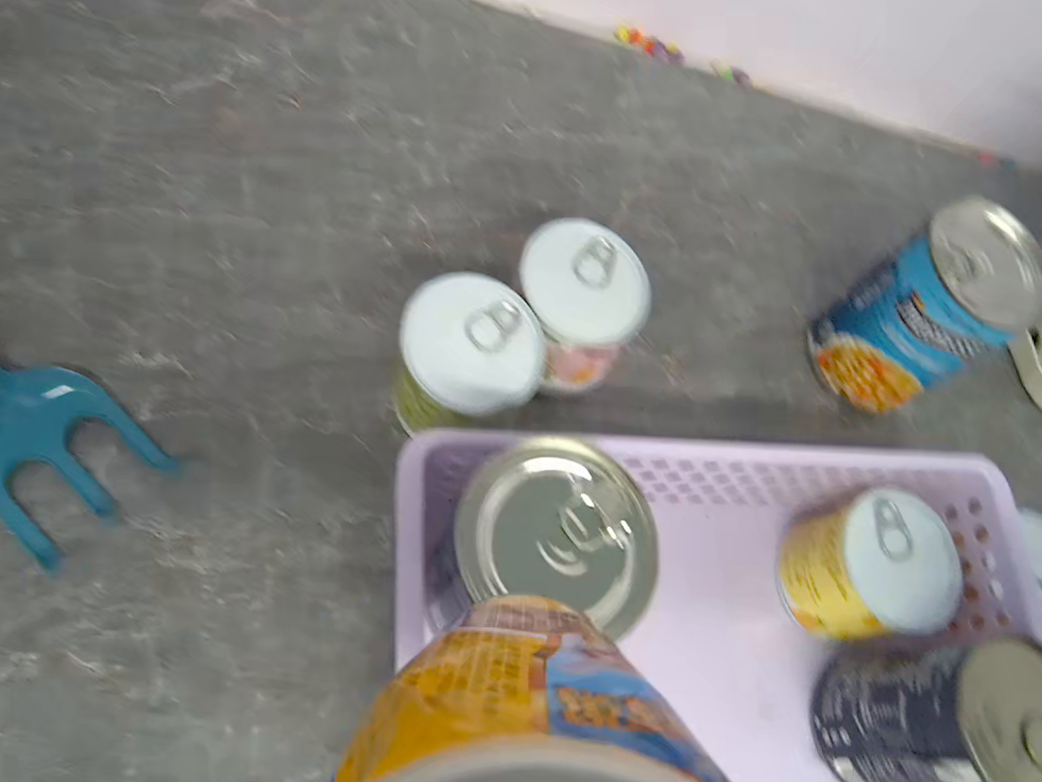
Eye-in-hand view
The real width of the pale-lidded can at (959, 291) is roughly 74 millimetres.
